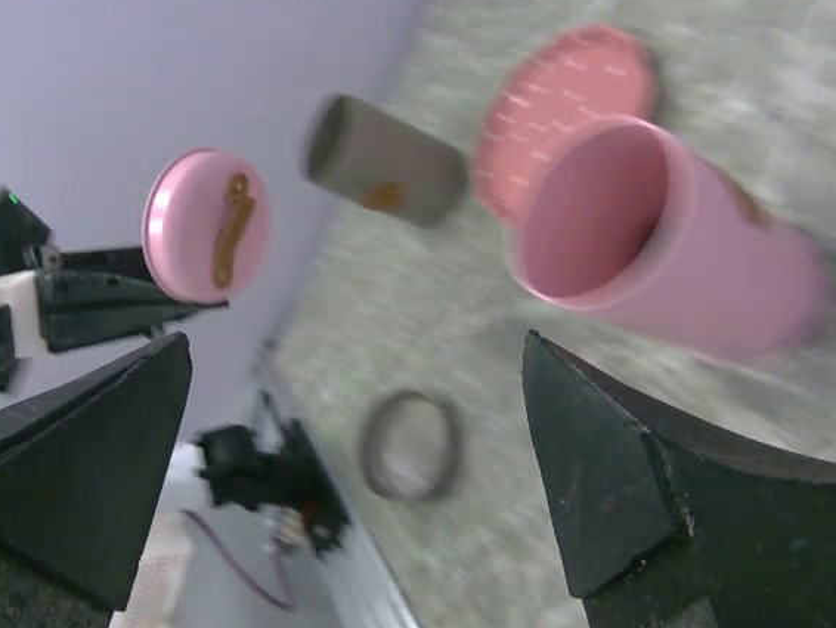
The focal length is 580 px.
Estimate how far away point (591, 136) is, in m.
0.33
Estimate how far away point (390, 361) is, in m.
0.68
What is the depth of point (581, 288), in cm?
35.0
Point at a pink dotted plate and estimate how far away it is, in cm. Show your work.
Position in the image: (594, 73)
Edges: (474, 172), (641, 45)
Size in pixels = √((641 - 474)² + (172 - 45)²) = 210 px
Actual size ≈ 19.4 cm
Distance from the camera = focal length · actual size / size in pixels = 580 · 19.4 / 210 = 53.6 cm
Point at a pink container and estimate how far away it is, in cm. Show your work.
Position in the image: (637, 238)
Edges: (542, 175), (799, 339)
Size in pixels = √((799 - 542)² + (339 - 175)²) = 305 px
Actual size ≈ 18.6 cm
Distance from the camera = focal length · actual size / size in pixels = 580 · 18.6 / 305 = 35.4 cm
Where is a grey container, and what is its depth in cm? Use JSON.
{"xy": [371, 158], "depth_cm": 59.3}
